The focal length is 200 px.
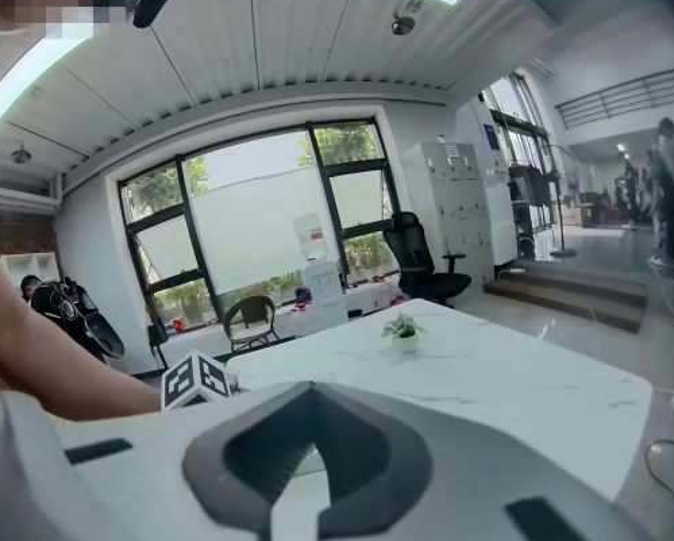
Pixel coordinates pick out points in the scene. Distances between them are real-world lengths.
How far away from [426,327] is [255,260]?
2.22m

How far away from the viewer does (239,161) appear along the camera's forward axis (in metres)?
2.21

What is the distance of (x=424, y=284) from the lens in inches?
70.89

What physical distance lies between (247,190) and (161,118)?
1.35m

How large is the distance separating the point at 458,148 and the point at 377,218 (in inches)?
54.00

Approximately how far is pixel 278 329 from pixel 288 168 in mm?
1959

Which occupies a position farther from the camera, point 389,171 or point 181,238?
point 389,171

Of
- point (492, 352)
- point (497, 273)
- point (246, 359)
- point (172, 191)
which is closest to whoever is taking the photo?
point (492, 352)

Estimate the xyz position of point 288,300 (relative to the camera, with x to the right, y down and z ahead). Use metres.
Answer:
(-0.625, 0.391, 2.543)

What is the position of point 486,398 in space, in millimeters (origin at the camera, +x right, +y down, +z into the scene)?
(237, 192, 247)

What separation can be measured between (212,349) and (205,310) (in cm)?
52.5

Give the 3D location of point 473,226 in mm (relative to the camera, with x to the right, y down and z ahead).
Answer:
(1652, -542, 2239)

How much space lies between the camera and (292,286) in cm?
254.2

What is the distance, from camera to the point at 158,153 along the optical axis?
1.67 m

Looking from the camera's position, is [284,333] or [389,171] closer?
[284,333]

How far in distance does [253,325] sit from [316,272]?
0.87 meters

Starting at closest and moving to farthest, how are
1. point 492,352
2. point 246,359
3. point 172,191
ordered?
point 492,352 → point 246,359 → point 172,191

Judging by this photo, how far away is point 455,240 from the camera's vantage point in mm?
2178

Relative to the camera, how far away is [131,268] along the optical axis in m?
1.78

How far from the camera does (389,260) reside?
2.88 metres

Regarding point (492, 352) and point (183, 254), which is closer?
point (492, 352)

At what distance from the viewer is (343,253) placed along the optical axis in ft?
8.45

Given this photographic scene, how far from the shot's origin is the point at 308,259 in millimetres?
2013
